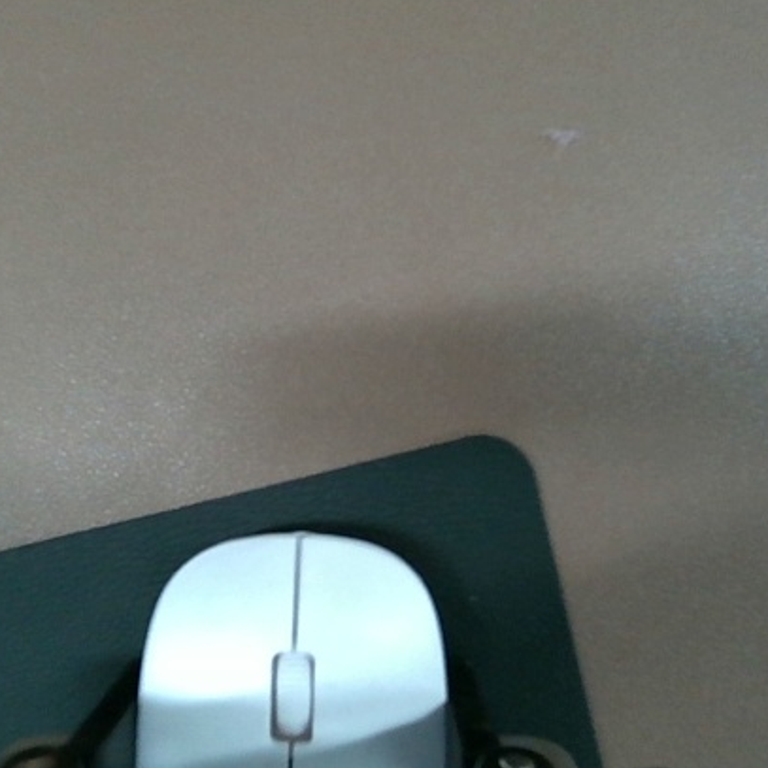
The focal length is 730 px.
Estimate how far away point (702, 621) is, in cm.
14.9
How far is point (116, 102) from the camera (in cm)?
15.2
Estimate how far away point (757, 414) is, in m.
0.15
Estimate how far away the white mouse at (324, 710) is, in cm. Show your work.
Actual size: about 5.5 cm
Edges: (138, 710), (444, 710)
Size in pixels = 444 - 138 = 306 px
Distance from the camera = focal length * actual size / size in pixels = 730 * 5.5 / 306 = 13.1 cm
